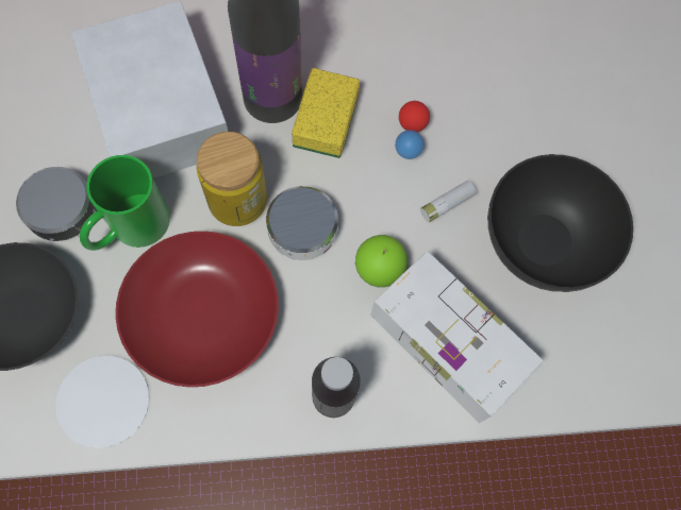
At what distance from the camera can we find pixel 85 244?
33.32 inches

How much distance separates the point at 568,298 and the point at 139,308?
0.50 m

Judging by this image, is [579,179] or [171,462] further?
[579,179]

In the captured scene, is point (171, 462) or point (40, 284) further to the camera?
point (40, 284)

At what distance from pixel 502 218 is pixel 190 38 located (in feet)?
1.42

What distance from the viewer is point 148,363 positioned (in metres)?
0.84

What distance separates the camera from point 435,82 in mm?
1001

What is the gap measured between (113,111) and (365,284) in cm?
35.5

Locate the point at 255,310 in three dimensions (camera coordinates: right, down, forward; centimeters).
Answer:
(-9.8, 6.4, 88.2)

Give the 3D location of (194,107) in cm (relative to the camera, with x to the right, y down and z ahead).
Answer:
(-17.0, -17.1, 88.8)

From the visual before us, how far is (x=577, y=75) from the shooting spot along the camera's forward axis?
101.1 cm

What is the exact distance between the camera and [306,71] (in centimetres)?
100.0

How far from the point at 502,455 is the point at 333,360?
1103 mm

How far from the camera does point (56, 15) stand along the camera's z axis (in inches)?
40.00

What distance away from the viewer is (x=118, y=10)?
3.352 feet

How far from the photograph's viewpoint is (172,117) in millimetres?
883

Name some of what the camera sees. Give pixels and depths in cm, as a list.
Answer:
- mug (121, 193): 91.4 cm
- bottle (334, 387): 72.0 cm
- ball (409, 145): 93.2 cm
- box (150, 87): 89.5 cm
